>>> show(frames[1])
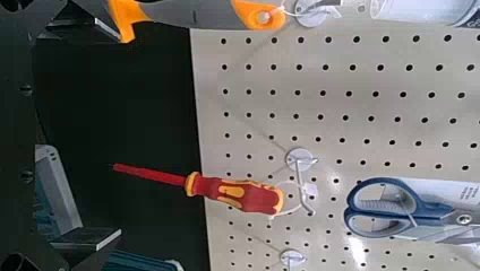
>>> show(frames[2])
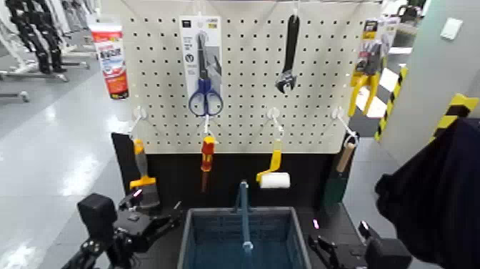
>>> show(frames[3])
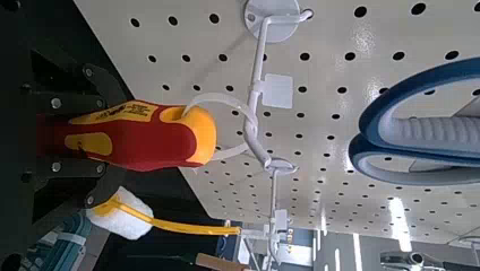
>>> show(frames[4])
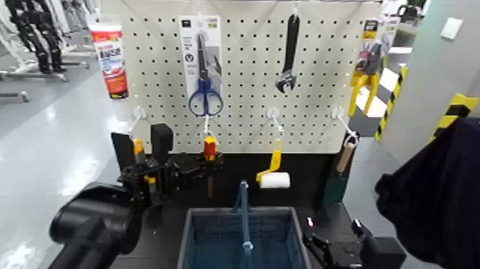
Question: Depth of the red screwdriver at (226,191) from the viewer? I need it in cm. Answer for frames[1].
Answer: 24.8

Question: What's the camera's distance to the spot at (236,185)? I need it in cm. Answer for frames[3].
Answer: 34.2

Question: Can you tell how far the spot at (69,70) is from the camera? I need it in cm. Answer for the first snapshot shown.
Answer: 33.9

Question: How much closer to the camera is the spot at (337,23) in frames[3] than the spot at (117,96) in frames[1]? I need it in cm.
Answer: 19.7

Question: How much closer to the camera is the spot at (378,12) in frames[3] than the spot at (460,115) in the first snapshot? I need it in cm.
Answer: 13.5

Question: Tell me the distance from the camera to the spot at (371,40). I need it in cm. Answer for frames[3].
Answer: 14.9

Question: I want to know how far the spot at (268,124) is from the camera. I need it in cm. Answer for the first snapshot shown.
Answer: 30.9

